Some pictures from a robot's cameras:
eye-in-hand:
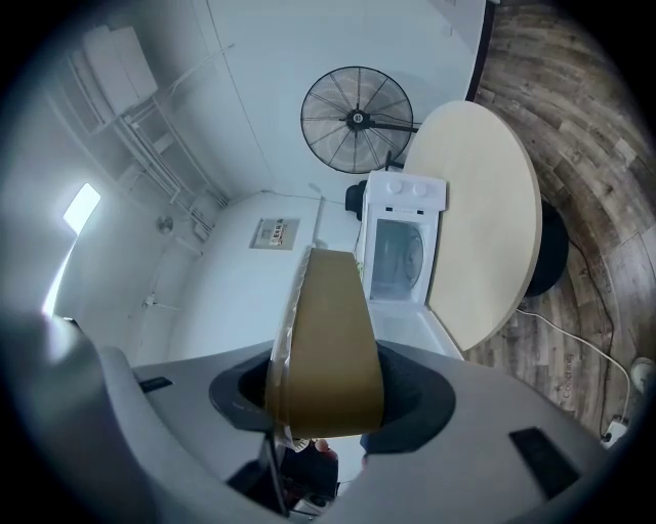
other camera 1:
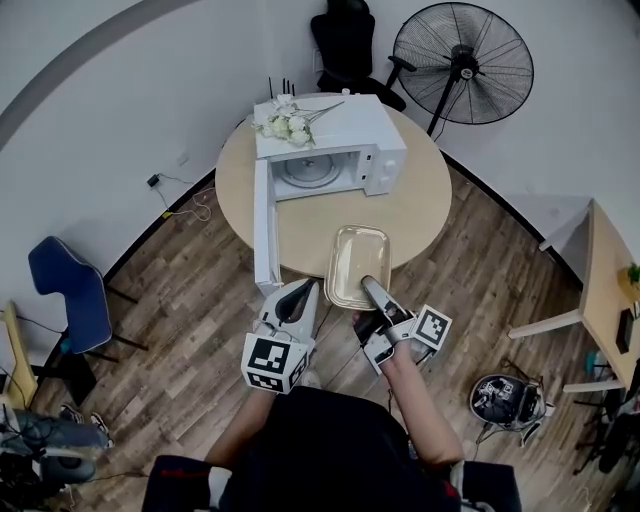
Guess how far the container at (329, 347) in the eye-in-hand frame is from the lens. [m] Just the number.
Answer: 0.08
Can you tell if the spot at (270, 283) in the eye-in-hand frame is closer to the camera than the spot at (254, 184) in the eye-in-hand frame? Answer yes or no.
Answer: yes
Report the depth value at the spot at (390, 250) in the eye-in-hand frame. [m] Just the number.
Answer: 0.72
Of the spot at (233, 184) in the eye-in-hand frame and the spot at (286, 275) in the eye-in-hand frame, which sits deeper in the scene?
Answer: spot at (233, 184) in the eye-in-hand frame
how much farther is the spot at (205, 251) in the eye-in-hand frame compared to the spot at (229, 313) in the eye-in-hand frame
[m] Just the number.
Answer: 0.36
